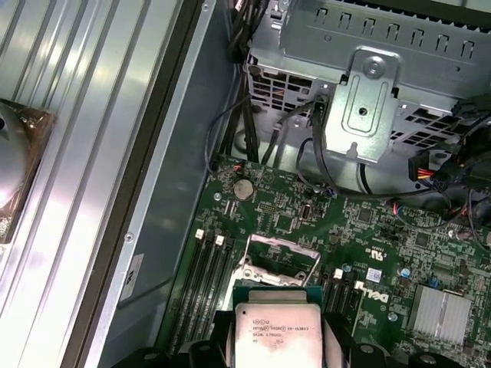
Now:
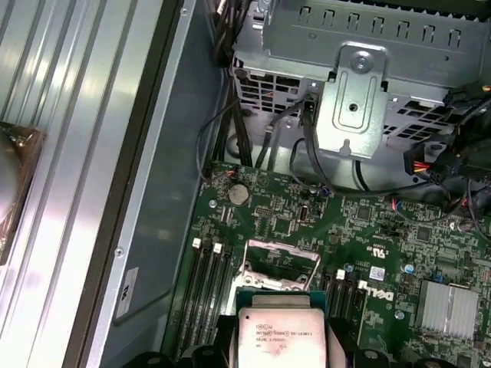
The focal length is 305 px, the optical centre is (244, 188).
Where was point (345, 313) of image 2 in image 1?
[340, 312]
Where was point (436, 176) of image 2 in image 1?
[439, 184]
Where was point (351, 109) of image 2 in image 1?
[361, 113]
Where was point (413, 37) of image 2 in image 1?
[426, 45]
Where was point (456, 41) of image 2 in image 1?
[469, 52]
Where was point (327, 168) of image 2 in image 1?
[332, 169]
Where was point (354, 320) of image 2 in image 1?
[348, 319]
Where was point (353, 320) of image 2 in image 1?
[347, 318]
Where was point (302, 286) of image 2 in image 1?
[300, 282]
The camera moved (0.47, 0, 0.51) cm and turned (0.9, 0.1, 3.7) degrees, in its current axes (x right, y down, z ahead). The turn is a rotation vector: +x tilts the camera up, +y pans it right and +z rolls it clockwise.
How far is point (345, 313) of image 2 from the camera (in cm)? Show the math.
Match in image 1: (340, 312)
Lens distortion: small
With the camera's turn undone = (340, 312) rotated by (-0.9, -0.1, -3.7) degrees = (348, 311)
Shift in x = 348 − 345 = 3 px, too small to triangulate
Depth ≈ 28.7 cm
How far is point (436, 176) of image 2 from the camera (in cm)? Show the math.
Match in image 1: (439, 184)
Lens distortion: small
With the camera's turn undone = (439, 184) rotated by (-0.9, -0.1, -3.7) degrees = (438, 176)
Shift in x = 438 − 436 = 2 px, too small to triangulate
Depth ≈ 21.9 cm
